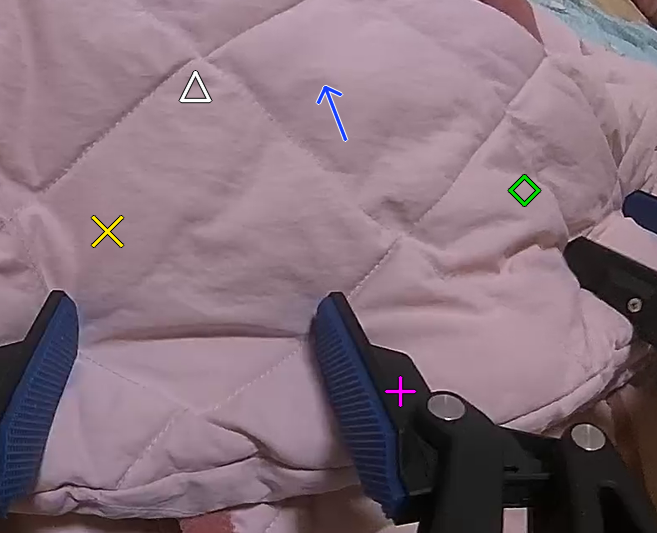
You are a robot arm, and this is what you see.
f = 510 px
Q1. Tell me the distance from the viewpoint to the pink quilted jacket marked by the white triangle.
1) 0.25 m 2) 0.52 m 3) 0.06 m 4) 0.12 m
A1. 4

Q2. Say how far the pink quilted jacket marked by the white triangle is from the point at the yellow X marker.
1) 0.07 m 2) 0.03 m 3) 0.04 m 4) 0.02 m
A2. 3

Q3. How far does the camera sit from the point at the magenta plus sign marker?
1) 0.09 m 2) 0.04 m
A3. 1

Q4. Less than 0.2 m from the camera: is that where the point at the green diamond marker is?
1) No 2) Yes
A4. 2

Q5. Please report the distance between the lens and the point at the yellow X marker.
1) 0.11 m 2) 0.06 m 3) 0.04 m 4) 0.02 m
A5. 1

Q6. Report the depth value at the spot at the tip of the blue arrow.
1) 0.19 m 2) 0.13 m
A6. 2

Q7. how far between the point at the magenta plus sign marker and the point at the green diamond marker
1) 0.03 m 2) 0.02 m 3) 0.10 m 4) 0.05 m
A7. 3

